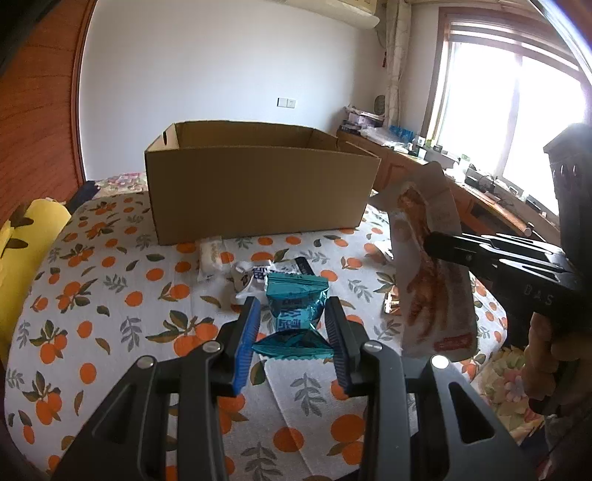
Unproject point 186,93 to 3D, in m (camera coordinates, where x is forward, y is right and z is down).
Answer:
(1.405, -0.880, -1.248)

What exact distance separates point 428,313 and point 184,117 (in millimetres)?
2056

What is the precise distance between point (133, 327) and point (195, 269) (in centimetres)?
9.7

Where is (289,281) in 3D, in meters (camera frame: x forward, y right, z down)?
(0.132, -0.003, 0.021)

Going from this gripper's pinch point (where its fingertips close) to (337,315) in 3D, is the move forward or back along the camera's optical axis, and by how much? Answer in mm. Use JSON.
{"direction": "back", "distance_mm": 29}

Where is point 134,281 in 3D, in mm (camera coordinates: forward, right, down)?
(200, -172, 38)

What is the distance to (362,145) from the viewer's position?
1.82 meters

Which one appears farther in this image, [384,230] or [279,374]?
[384,230]

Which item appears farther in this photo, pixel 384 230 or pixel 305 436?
pixel 384 230

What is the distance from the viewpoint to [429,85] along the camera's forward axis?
4.402 ft

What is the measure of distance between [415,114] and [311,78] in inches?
39.64

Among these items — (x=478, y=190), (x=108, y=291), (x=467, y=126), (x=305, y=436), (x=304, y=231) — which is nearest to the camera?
(x=305, y=436)

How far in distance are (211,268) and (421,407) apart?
8.50 inches

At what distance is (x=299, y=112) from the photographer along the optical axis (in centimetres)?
187.2

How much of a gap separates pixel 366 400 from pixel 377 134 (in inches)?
79.68

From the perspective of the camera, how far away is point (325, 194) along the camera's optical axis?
29.8cm

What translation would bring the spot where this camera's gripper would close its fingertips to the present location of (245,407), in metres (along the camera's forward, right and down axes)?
(0.000, -0.035, 0.081)

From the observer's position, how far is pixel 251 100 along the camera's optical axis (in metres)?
1.65

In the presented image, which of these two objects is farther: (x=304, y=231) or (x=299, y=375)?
(x=304, y=231)

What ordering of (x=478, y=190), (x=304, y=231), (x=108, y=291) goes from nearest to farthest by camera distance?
(x=108, y=291) → (x=304, y=231) → (x=478, y=190)

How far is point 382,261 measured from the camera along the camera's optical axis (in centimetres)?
30.1

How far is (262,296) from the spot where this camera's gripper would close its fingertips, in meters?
0.09

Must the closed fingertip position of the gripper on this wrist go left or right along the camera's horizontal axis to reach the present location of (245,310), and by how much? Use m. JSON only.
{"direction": "left", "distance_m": 0.023}

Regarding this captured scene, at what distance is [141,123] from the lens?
138.1 cm

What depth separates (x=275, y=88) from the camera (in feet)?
5.43

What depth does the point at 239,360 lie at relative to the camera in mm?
74

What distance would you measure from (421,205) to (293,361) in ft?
0.53
